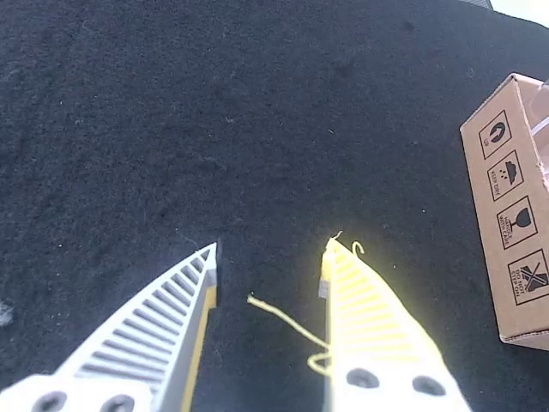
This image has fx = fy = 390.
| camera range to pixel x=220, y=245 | 20.0 centimetres |
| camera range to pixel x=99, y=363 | 8.3 centimetres |
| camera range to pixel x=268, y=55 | 28.3 centimetres |
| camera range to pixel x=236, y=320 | 18.4 centimetres |
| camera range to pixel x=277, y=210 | 21.8 centimetres |
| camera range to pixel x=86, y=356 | 8.5 centimetres |
